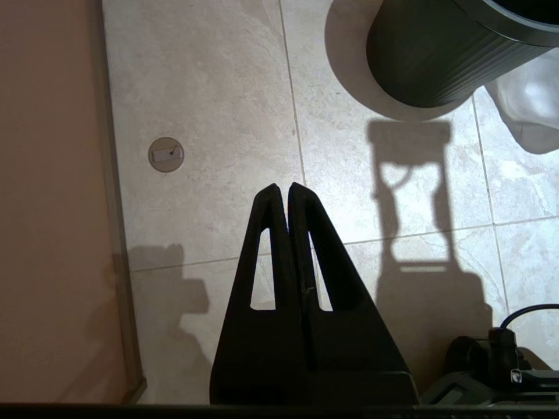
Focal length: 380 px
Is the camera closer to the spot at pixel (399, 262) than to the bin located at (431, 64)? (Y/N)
N.
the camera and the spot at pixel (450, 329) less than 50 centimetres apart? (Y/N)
N.
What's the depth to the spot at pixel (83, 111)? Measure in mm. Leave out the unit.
511
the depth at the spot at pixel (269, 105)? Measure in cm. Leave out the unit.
64.4
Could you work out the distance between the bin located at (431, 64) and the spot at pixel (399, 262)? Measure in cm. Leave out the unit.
30.6
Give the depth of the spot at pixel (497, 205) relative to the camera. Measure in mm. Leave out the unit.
663
